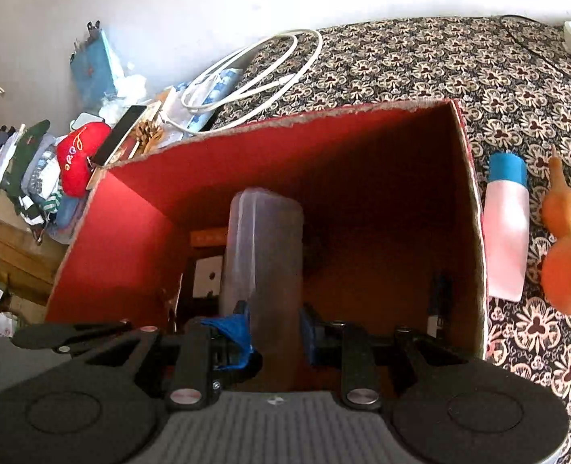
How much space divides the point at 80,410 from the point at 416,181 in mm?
194

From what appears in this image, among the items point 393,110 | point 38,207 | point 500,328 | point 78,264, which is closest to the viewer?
point 393,110

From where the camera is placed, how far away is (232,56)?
529mm

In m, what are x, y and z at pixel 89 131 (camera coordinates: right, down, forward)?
(-0.446, -0.232, 0.553)

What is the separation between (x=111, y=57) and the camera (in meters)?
0.553

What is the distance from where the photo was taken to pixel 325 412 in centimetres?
5.1

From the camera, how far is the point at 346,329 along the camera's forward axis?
8.8cm

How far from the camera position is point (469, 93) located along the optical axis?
0.854 ft

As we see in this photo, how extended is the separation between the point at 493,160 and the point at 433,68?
17.2 centimetres

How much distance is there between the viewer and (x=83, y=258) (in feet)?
0.695

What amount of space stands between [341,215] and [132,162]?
0.174 metres

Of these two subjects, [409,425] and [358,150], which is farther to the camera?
[358,150]

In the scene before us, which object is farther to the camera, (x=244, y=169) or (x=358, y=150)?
(x=244, y=169)

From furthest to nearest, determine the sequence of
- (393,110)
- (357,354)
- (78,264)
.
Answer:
1. (78,264)
2. (393,110)
3. (357,354)

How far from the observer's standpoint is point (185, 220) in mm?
287

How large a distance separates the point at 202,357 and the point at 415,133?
143 mm

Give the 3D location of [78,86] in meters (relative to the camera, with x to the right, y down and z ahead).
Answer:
(-0.595, -0.424, 0.641)

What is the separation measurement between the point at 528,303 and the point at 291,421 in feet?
0.680

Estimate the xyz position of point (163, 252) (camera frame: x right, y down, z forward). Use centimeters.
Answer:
(-12.1, 2.0, 28.2)

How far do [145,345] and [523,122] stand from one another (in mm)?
345

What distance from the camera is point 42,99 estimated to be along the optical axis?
2.610 feet

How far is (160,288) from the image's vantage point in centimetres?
27.5

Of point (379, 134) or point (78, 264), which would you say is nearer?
point (379, 134)
